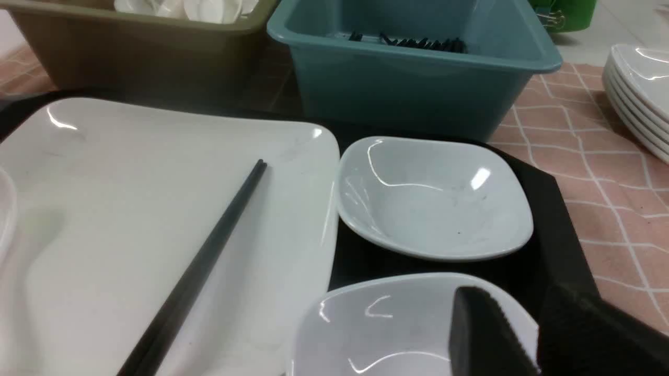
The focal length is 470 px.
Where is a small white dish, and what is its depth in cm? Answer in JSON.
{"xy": [430, 195], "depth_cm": 36.1}
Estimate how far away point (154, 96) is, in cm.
42.4
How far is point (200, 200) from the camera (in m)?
0.333
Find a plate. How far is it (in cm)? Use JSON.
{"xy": [128, 173], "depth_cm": 35.2}
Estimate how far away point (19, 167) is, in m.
0.337
